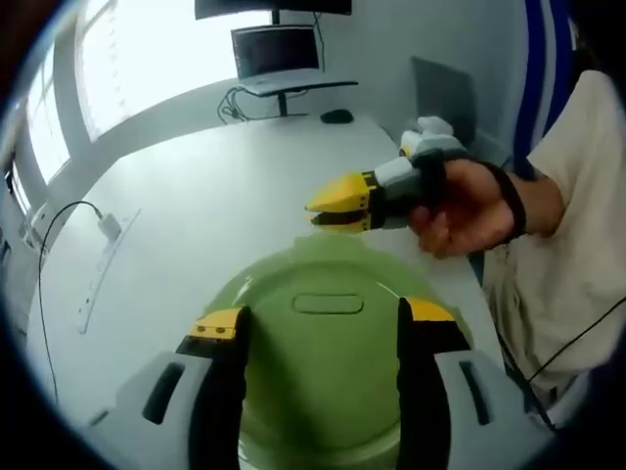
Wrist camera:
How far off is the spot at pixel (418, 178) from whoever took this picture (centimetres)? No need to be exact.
Around 15cm.
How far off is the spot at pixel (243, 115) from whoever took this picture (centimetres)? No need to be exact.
Around 64cm.
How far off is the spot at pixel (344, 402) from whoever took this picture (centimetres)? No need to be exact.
Around 9cm.
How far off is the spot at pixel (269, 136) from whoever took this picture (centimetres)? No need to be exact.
Around 50cm.
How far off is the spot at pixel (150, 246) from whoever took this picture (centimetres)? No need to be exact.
Around 24cm.
